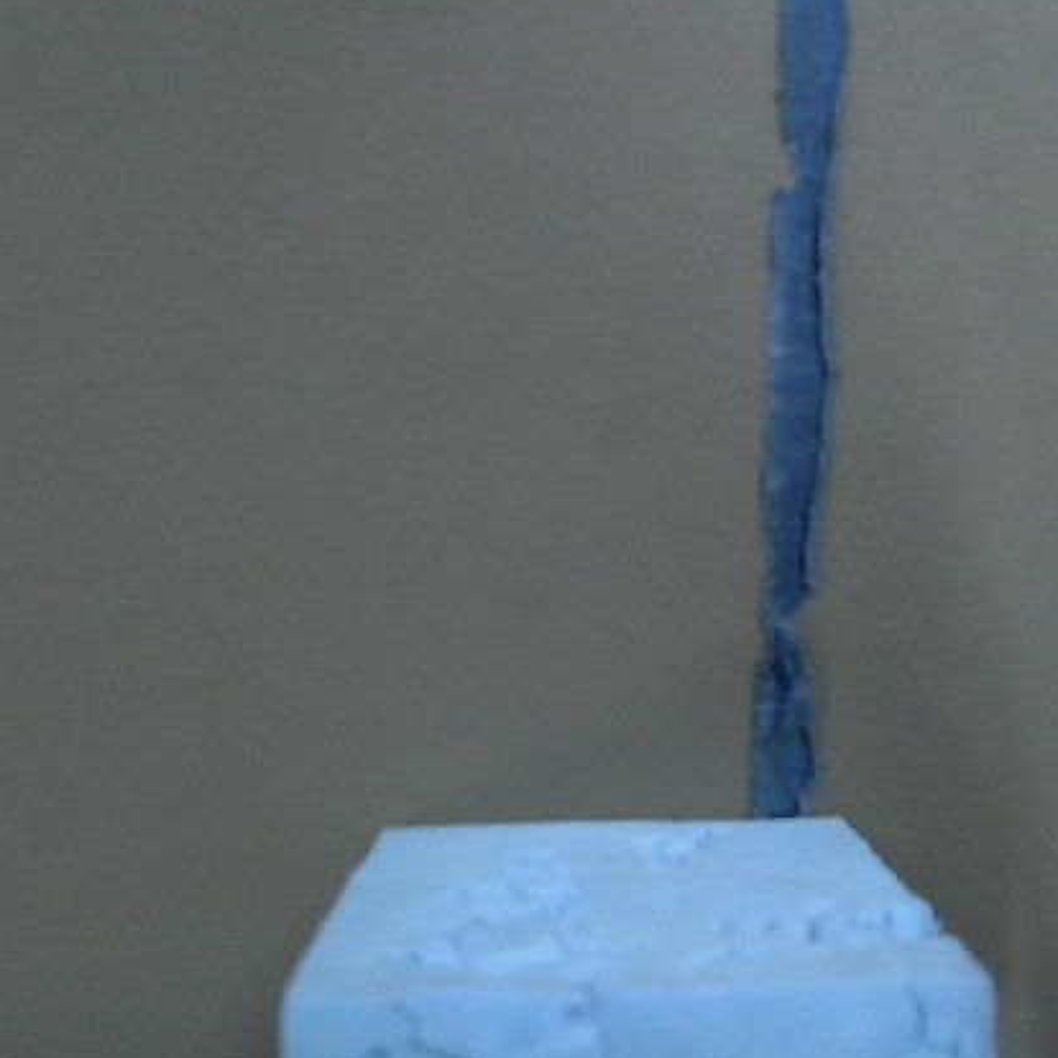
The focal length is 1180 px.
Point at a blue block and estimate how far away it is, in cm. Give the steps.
Pixel: (617, 967)
Opposite edges: (300, 966), (980, 966)
Apparent size = 980 − 300 = 680 px
Actual size ≈ 6.0 cm
Depth = focal length × actual size ÷ apparent size = 1180 × 6.0 ÷ 680 = 10.4 cm
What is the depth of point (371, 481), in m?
0.16
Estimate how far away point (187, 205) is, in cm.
16.2
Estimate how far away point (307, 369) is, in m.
0.16
